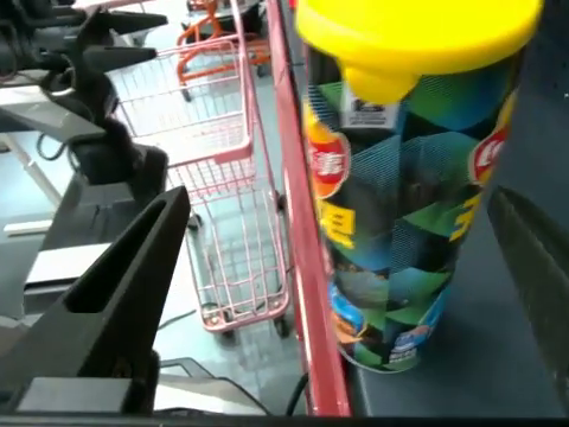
How much is the distance from the point at (x=400, y=99) to the point at (x=101, y=275)? Give it in cm. A rough figure will do.
~9 centimeters

How much is the distance from the point at (x=83, y=292) to the point at (x=232, y=313)? Give it in cm. A rough figure will do.
~113 centimeters

How much is the distance from the point at (x=196, y=295) to the point at (x=363, y=114)? Give it in cm. A rough figure will do.
~122 centimeters

The point at (x=101, y=275) and the point at (x=210, y=342): which of them is farther from the lens?
the point at (x=210, y=342)

So how far away from us is the point at (x=83, y=292) in this picture? Give it in cm. A rough figure will do.
~9 centimeters

Say whether the point at (x=196, y=295) is located less than 60 centimeters from the camera that shot this. (yes/no)
no

